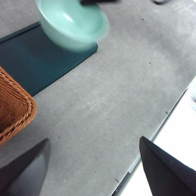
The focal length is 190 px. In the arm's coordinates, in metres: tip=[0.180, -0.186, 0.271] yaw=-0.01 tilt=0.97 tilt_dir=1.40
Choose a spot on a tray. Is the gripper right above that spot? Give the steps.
Tray: at (31, 57)
Going straight down, the gripper lands at: (64, 192)
Offset right in the picture ≈ -0.105 m
Offset up in the picture ≈ 0.284 m
Picture right, in the arm's axes = (cos(yaw), sin(yaw)) = (cos(-0.01), sin(-0.01)) = (1.000, -0.010)
Picture up, in the arm's axes = (-sin(yaw), cos(yaw)) = (0.010, 1.000)
Move = offset right × picture right + offset up × picture up = -0.105 × (1.000, -0.010) + 0.284 × (0.010, 1.000) = (-0.102, 0.285) m
New position = tip + move = (0.180, -0.186) + (-0.102, 0.285) = (0.078, 0.099) m
Length of the move = √((-0.102)² + 0.285²) = 0.303 m
Lined up (within 0.02 m)? 0.303 ≥ 0.02, so no
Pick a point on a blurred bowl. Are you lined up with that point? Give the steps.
Blurred bowl: at (72, 22)
Going straight down, the gripper lands at: (64, 192)
Offset right in the picture ≈ -0.020 m (measured in the arm's xy plane; from this camera angle, the point appears right of the landing spot)
Offset up in the picture ≈ 0.341 m
Picture right, in the arm's axes = (cos(yaw), sin(yaw)) = (cos(-0.01), sin(-0.01)) = (1.000, -0.010)
Picture up, in the arm's axes = (-sin(yaw), cos(yaw)) = (0.010, 1.000)
Move = offset right × picture right + offset up × picture up = -0.020 × (1.000, -0.010) + 0.341 × (0.010, 1.000) = (-0.017, 0.341) m
New position = tip + move = (0.180, -0.186) + (-0.017, 0.341) = (0.163, 0.155) m
Length of the move = √((-0.017)² + 0.341²) = 0.341 m
Lined up (within 0.02 m)? 0.341 ≥ 0.02, so no
